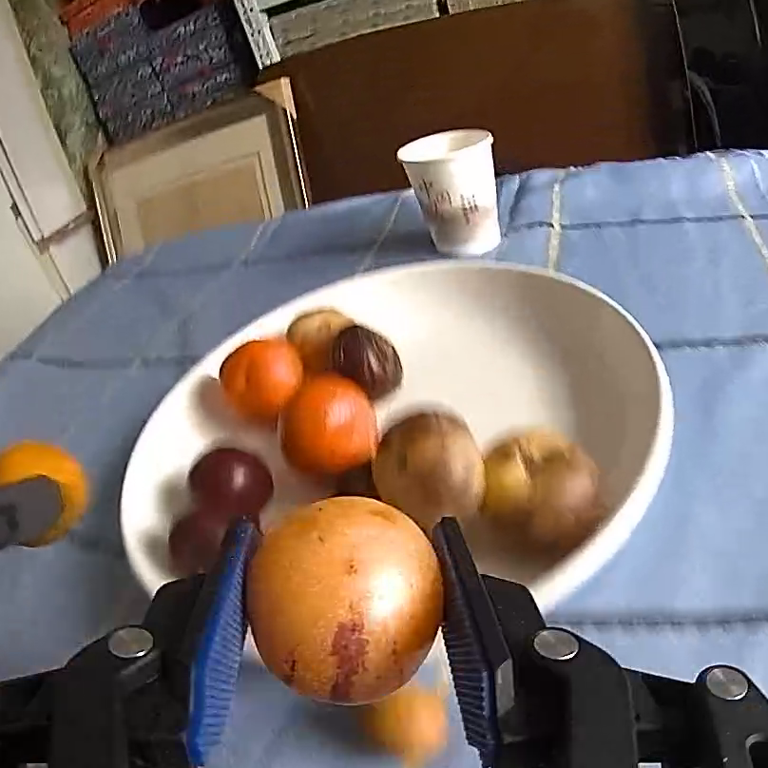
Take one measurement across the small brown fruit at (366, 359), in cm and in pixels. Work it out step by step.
Physical size ≈ 3.9 cm
Endpoints: (336, 336), (398, 384)
Size in pixels = √((398 − 336)² + (384 − 336)²) = 78 px
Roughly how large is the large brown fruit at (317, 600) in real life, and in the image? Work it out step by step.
Physical size ≈ 3.6 cm
Endpoints: (246, 600), (442, 600)
Size in pixels = 442 − 246 = 196 px
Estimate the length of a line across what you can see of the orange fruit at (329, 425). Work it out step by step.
Physical size ≈ 4.4 cm
Endpoints: (329, 374), (329, 473)
Size in pixels = 473 − 374 = 99 px
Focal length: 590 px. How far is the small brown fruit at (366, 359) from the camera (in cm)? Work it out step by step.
Depth = focal length × physical size ÷ size in pixels = 590 × 3.9 ÷ 78 = 29.5 cm
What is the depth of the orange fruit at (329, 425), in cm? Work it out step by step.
Depth = focal length × physical size ÷ size in pixels = 590 × 4.4 ÷ 99 = 26.2 cm
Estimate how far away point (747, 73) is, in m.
0.781
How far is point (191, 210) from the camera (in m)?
1.408
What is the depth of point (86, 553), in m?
0.292
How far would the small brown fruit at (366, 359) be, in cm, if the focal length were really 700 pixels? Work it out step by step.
Depth = focal length × physical size ÷ size in pixels = 700 × 3.9 ÷ 78 = 35.0 cm
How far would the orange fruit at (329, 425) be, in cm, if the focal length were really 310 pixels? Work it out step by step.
Depth = focal length × physical size ÷ size in pixels = 310 × 4.4 ÷ 99 = 13.8 cm
